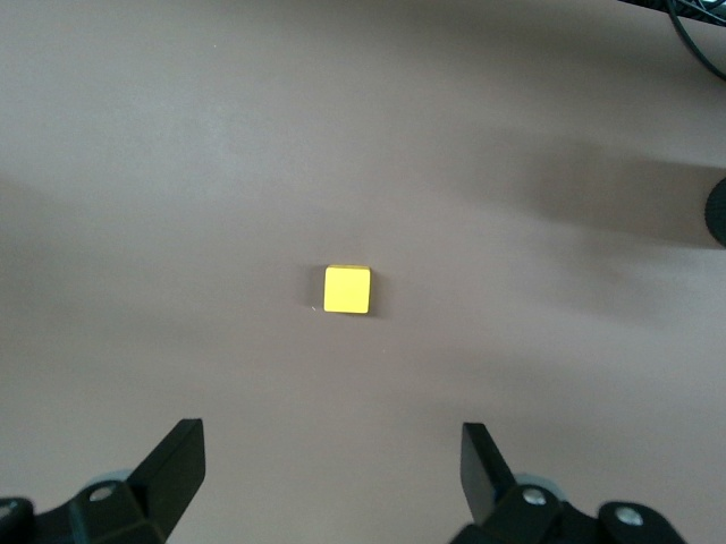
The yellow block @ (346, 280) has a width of 4.9 centimetres.
